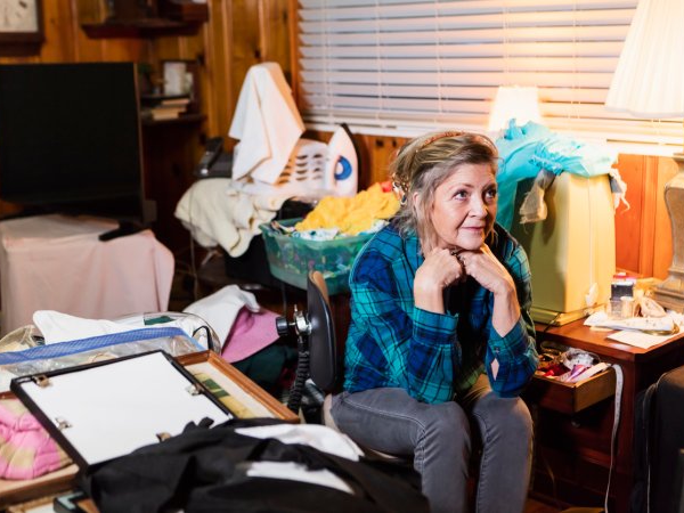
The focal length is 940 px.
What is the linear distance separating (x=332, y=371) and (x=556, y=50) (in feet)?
4.50

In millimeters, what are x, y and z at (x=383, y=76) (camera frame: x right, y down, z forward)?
(156, -671, 3509)

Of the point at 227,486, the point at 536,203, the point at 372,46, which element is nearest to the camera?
the point at 227,486

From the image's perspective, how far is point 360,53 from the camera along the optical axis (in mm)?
3594

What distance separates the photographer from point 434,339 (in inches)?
77.7

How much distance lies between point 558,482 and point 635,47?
4.04 feet

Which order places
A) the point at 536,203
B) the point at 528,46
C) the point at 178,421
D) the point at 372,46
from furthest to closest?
the point at 372,46
the point at 528,46
the point at 536,203
the point at 178,421

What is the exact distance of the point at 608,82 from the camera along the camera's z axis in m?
2.76

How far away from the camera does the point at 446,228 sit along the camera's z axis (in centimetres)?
206

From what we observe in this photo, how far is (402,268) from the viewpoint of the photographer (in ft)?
6.92

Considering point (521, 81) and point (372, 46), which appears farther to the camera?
point (372, 46)

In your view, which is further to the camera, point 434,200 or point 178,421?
point 434,200

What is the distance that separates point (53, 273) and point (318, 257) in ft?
3.40

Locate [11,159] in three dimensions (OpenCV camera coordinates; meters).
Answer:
(-1.19, -0.35, 3.37)

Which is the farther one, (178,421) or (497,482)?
(497,482)

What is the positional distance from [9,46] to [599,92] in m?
2.20

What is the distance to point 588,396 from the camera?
2.28 m

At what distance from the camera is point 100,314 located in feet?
10.9

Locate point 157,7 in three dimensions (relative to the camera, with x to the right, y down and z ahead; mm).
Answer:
(-754, -1020, 3835)

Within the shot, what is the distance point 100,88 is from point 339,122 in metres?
0.93

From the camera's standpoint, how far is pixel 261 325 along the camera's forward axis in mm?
2768

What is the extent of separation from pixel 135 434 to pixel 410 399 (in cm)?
73

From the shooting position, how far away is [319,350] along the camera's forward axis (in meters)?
2.07
